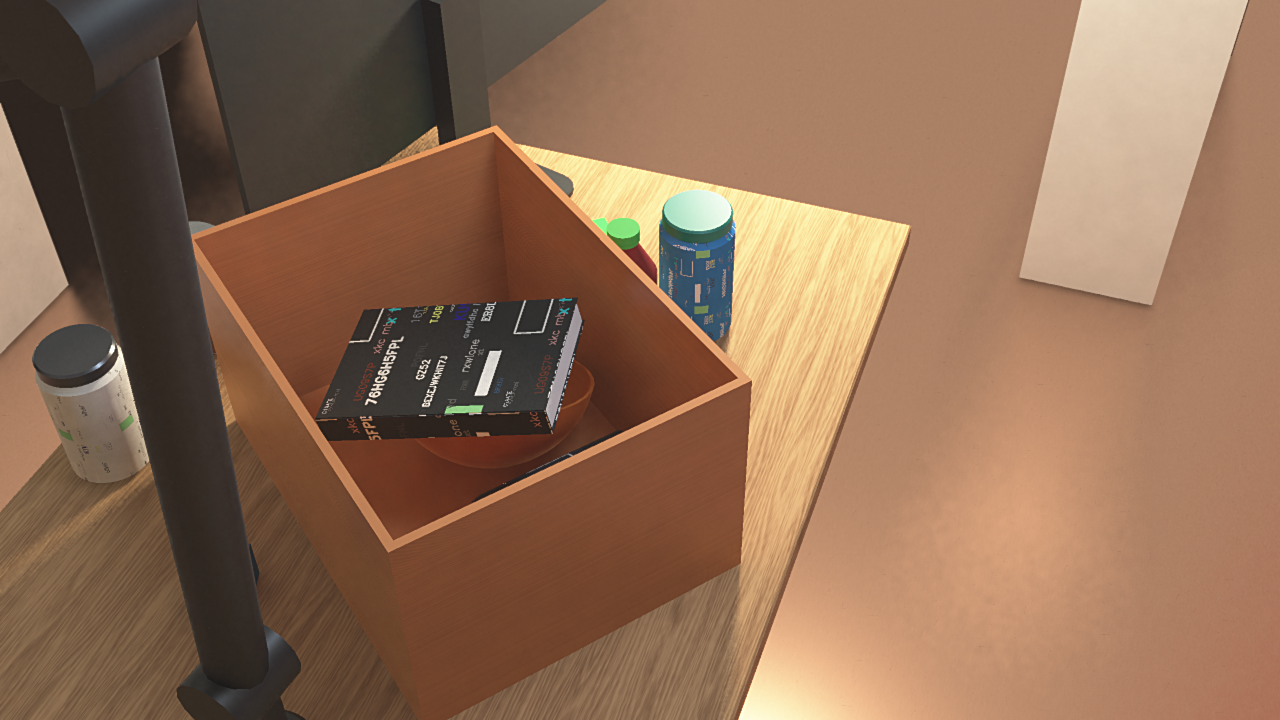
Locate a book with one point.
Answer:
(453,371)

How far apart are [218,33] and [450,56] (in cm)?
28.0

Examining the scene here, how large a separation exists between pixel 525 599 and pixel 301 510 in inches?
9.88

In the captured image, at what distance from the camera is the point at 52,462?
131.9 cm

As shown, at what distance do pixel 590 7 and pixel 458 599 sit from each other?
0.83 m

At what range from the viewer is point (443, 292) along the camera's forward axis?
54.99 inches

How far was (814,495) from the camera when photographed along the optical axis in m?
1.29

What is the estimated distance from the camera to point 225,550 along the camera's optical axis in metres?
0.86

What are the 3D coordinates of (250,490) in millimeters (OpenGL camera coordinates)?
(-351, -118, -1292)

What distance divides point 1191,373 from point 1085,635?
2.103 feet

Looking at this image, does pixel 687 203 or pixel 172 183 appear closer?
pixel 172 183

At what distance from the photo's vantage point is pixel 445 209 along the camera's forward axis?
1.33 m

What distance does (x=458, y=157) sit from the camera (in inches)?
51.47

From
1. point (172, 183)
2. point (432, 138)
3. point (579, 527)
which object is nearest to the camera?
point (172, 183)

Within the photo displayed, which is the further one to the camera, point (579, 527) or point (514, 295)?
point (514, 295)

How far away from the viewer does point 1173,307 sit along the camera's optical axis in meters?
2.68

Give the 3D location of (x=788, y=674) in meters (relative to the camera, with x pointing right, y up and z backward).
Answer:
(0.218, -0.461, -2.102)

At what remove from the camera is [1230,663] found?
2108mm
